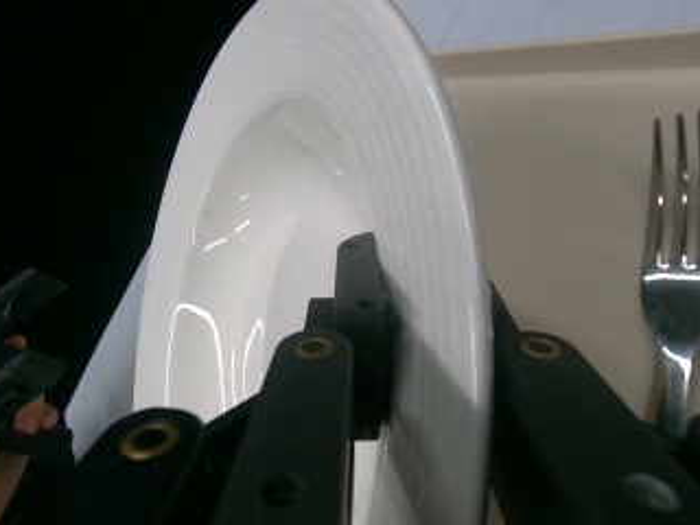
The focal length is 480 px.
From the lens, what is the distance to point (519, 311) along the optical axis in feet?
0.546

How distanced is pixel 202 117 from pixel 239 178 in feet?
0.106

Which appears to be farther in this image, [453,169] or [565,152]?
[565,152]

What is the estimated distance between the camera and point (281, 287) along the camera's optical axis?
18.2 centimetres

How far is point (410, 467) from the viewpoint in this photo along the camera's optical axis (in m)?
0.073

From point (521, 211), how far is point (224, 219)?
118mm

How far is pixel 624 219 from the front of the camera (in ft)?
0.496

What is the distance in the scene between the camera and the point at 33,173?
0.561 metres

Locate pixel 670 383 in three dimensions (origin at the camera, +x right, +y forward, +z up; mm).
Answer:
(87, 127, -33)

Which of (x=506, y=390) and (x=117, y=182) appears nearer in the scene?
(x=506, y=390)

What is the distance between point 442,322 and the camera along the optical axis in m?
0.072

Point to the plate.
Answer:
(318, 197)

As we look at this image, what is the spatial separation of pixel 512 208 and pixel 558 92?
5.1 cm

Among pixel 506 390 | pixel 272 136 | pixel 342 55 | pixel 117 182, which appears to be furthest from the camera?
pixel 117 182

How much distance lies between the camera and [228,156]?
0.595 ft

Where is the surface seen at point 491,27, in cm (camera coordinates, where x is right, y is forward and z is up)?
(7.1, 23.4, 11.8)

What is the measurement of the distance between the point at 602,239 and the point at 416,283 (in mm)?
105

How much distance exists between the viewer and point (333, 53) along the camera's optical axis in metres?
0.104
